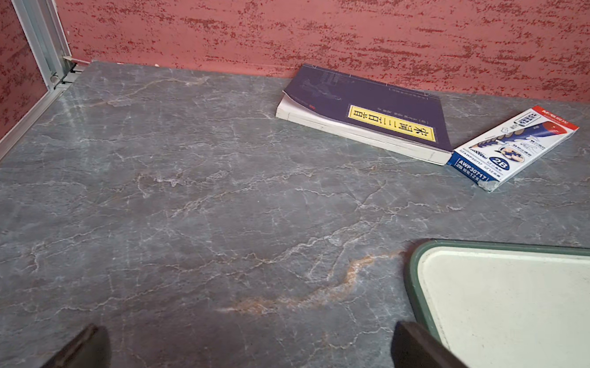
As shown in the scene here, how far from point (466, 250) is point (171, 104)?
31.8cm

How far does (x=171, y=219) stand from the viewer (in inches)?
9.06

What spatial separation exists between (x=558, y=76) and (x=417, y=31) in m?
0.23

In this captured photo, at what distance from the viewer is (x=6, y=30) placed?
0.30 m

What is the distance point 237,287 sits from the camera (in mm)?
206

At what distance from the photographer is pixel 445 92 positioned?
45.0cm

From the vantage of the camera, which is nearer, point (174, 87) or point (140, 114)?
point (140, 114)

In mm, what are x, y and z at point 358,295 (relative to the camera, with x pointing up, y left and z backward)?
(-73, -42, -221)

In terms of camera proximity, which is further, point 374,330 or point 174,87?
point 174,87

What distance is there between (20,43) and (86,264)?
1.086 ft

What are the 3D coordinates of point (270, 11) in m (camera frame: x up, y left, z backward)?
(0.214, 0.034, -0.381)

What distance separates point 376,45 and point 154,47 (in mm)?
314

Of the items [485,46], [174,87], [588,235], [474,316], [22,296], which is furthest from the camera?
[485,46]

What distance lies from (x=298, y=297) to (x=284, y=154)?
0.14 m

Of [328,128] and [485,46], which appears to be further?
[485,46]

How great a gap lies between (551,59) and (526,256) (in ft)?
1.15

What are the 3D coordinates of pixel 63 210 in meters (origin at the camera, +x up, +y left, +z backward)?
(-0.020, 0.186, -0.215)

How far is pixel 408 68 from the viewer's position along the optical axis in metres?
0.46

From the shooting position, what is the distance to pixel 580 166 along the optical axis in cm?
37.5

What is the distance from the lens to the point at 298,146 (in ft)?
1.05

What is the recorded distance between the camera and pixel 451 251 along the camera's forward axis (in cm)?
25.2

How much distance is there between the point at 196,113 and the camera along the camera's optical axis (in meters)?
0.33

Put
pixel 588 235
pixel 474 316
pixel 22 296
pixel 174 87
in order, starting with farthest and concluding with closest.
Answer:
pixel 174 87, pixel 588 235, pixel 474 316, pixel 22 296
